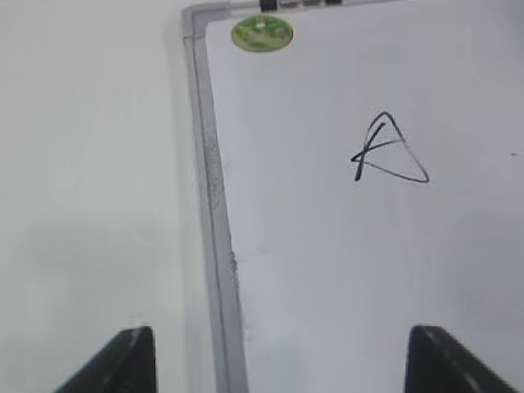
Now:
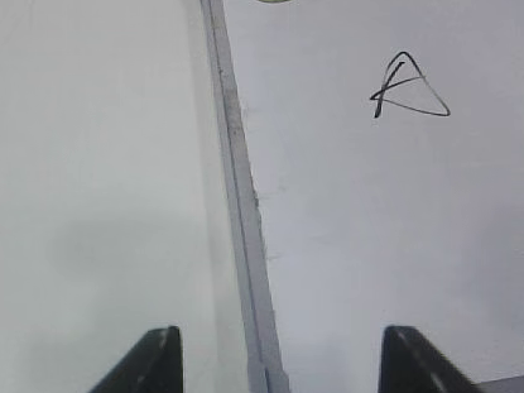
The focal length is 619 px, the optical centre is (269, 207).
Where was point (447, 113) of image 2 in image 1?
[426, 179]
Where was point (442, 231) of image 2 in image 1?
[419, 306]
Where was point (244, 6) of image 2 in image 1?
[228, 55]
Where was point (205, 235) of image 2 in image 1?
[180, 299]
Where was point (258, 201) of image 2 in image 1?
[236, 264]
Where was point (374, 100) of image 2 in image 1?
[355, 162]
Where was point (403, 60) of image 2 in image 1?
[384, 121]
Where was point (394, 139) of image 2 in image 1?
[374, 205]
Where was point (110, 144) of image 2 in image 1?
[86, 195]
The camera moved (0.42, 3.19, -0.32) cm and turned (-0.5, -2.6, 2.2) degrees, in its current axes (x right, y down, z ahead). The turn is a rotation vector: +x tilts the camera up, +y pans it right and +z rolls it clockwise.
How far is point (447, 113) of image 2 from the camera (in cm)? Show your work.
Same point in image 1: (426, 179)
Lens distortion: small
Without the rotation = (426, 179) rotated by (0.5, 2.6, -2.2) degrees = (455, 167)
Shift in y = 167 - 113 = 54 px
Pixels from centre = 167 - 207 = -40 px
Depth = (focal length × move down - pixels from centre × move ahead) / shift = (619 × 3.19 - (-40) × (-0.32)) / 54 = (1974.61 - 12.8) / 54 = 1961.81 / 54 = 36.3 cm
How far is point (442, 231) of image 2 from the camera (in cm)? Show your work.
Same point in image 1: (419, 306)
Lens distortion: small
Without the rotation = (419, 306) rotated by (0.5, 2.6, -2.2) degrees = (453, 295)
Shift in y = 295 - 231 = 64 px
Pixels from centre = 295 - 207 = 88 px
Depth = (focal length × move down - pixels from centre × move ahead) / shift = (619 × 3.19 - 88 × (-0.32)) / 64 = (1974.61 - (-28.16)) / 64 = 2002.77 / 64 = 31.3 cm
